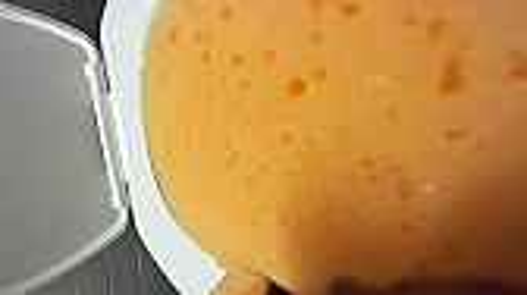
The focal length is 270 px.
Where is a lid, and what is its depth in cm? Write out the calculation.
Pixel: (64, 183)
Opposite edges: (64, 26), (64, 271)
Size in pixels = 271 - 26 = 245 px
Real size: about 32.3 cm
Depth = focal length * real size / size in pixels = 270 * 32.3 / 245 = 35.6 cm
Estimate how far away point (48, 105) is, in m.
0.361
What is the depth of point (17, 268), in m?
0.345
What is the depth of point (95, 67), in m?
0.358
